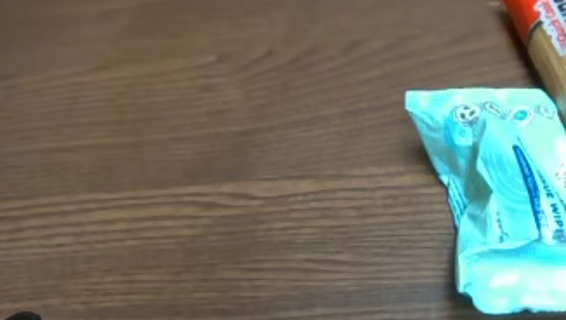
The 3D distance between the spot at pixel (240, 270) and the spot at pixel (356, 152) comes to ninety-four millimetres.
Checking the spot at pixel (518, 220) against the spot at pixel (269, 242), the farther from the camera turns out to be the spot at pixel (269, 242).
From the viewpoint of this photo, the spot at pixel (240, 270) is two hundred seventy-six millimetres away.
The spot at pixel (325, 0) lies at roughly four hundred thirty-three millimetres from the camera.
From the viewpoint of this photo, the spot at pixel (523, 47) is three hundred fifty-six millimetres away.
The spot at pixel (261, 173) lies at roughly three hundred eighteen millimetres from the camera.
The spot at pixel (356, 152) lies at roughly three hundred seventeen millimetres from the camera.
